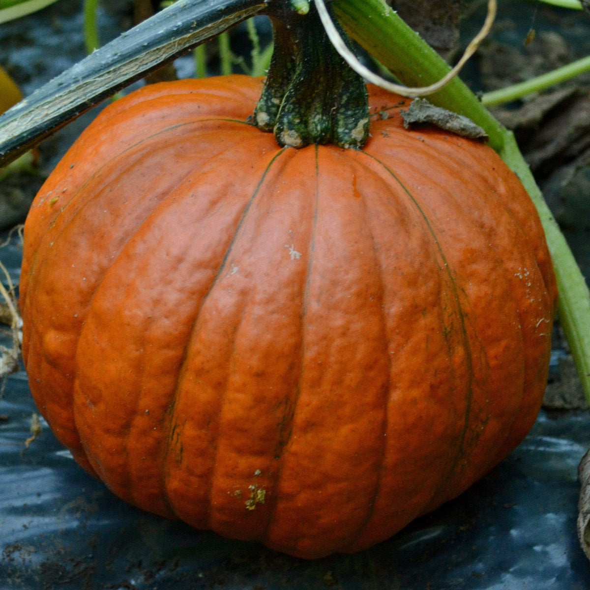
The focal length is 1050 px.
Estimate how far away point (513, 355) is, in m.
0.478
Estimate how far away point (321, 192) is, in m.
0.460
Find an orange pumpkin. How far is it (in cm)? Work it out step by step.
Pixel: (285, 315)
Endpoints: (24, 270), (545, 365)
Size in pixels = sqrt((545 - 24)**2 + (365 - 270)**2) = 530 px
Physical size ~ 23.3 cm
Distance from the camera = focal length * physical size / size in pixels = 1050 * 23.3 / 530 = 46.2 cm
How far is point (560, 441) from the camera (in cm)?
56.6
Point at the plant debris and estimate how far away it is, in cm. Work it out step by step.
Pixel: (441, 120)
Endpoints: (401, 111), (486, 134)
Size in pixels = sqrt((486 - 401)**2 + (134 - 111)**2) = 88 px
Physical size ~ 4.2 cm
Distance from the camera = focal length * physical size / size in pixels = 1050 * 4.2 / 88 = 50.1 cm
